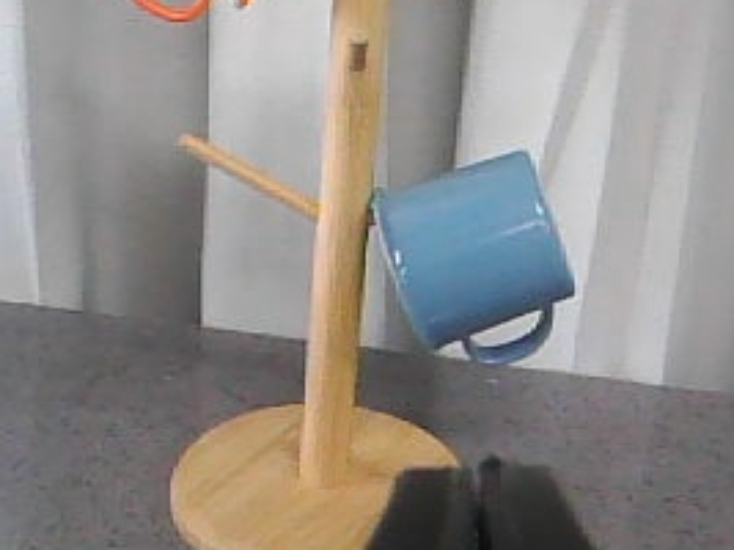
- range to the surface at (284, 237) (m): 0.730
- the surface at (672, 31) depth from viewpoint (m): 0.649
- distance camera to the surface at (141, 397) (m): 0.679
- the surface at (108, 224) z-depth (m): 0.762
